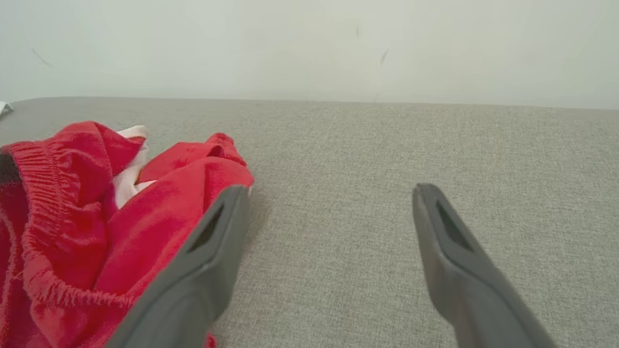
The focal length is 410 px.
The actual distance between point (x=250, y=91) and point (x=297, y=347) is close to 45.7 cm.
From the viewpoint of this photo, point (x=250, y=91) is 61.3 cm away.
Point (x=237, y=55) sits 58.1 cm from the camera.
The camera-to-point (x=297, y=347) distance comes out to 21.6 cm.
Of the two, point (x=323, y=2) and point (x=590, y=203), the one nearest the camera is point (x=590, y=203).
